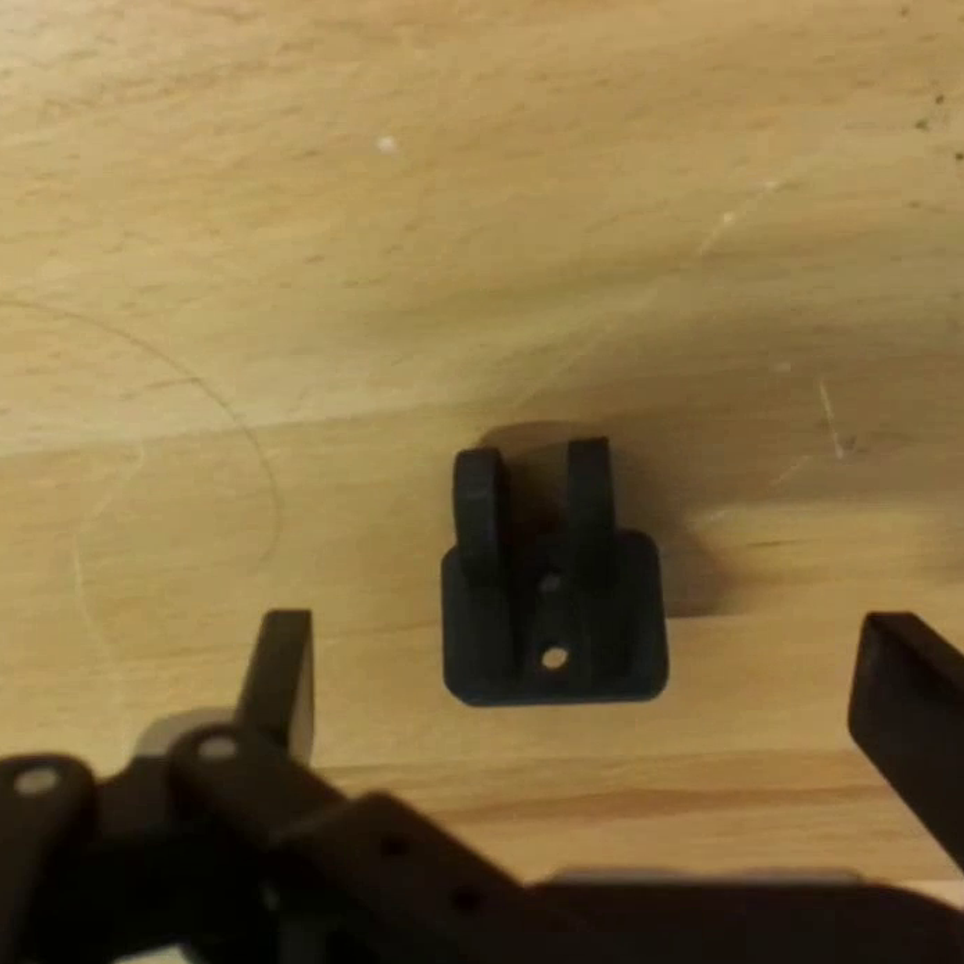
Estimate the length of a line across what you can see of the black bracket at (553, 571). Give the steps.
True size ≈ 3.9 cm
Opposite edges: (441, 575), (660, 568)
Apparent size = √((660 - 441)² + (575 - 568)²) = 219 px
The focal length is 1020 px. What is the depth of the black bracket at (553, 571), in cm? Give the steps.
Distance = focal length × true size / apparent size = 1020 × 3.9 / 219 = 18.2 cm
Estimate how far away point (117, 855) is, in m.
0.110
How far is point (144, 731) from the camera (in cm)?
24.9
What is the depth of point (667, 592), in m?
0.201
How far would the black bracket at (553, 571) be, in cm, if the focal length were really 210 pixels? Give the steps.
Distance = focal length × true size / apparent size = 210 × 3.9 / 219 = 3.7 cm
